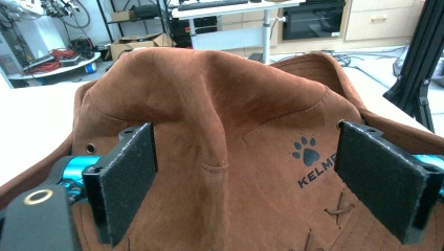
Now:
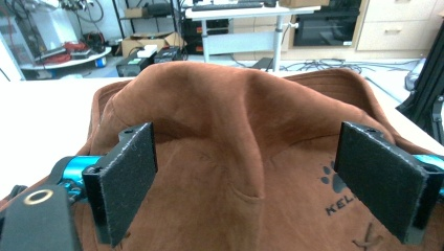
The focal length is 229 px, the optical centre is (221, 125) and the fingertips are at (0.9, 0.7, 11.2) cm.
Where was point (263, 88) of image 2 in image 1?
[224, 67]
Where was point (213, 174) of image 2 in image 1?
[187, 154]
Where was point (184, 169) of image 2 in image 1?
[161, 153]
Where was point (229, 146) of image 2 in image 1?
[196, 124]
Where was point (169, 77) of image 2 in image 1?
[138, 64]
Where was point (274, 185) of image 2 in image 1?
[247, 162]
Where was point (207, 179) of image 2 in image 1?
[183, 160]
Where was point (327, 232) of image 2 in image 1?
[300, 203]
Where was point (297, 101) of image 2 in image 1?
[259, 79]
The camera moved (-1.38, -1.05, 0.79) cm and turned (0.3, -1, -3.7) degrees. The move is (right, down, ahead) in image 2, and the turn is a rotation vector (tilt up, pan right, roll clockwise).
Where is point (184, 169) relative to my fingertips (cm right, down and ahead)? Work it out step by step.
Match in image 1: (161, 153)
Lens distortion: small
With the camera's turn undone = (161, 153) rotated by (-0.3, 1, 3.7) degrees = (164, 150)
Shift in x = 164 - 184 = -20 px
Pixels from centre = 164 - 221 = -57 px
Depth = (focal length * move right - pixels from centre * move ahead) / shift = (229 * (-1.38) - (-57) * 0.79) / (-20) = (-316.02 - (-45.03)) / (-20) = -270.99 / (-20) = 13.5 cm
Right of the camera = (x - centre x) * depth / focal length = (184 - 221) * 13.5 / 229 = -2.2 cm
Down from the camera = (y - centre y) * depth / focal length = (169 - 125) * 13.5 / 229 = 2.6 cm
Offset = (right, down, depth) - fingertips = (-2.2, 2.6, 13.5) - (0.9, 0.7, 11.2) = (-3.1, 1.9, 2.3) cm
Between the fingers? no
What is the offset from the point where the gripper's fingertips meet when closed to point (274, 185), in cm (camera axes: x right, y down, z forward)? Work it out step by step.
Match in image 1: (247, 162)
Lens distortion: small
With the camera's turn undone = (247, 162) rotated by (-0.3, 1, 3.7) degrees = (249, 165)
Shift in x = 249 - 274 = -25 px
Pixels from centre = 249 - 221 = 28 px
Depth = (focal length * move right - pixels from centre * move ahead) / shift = (229 * (-1.38) - 28 * 0.79) / (-25) = (-316.02 - 22.12) / (-25) = -338.14 / (-25) = 13.5 cm
Right of the camera = (x - centre x) * depth / focal length = (274 - 221) * 13.5 / 229 = 3.1 cm
Down from the camera = (y - centre y) * depth / focal length = (185 - 125) * 13.5 / 229 = 3.5 cm
Offset = (right, down, depth) - fingertips = (3.1, 3.5, 13.5) - (0.9, 0.7, 11.2) = (2.2, 2.8, 2.3) cm
Between the fingers? no
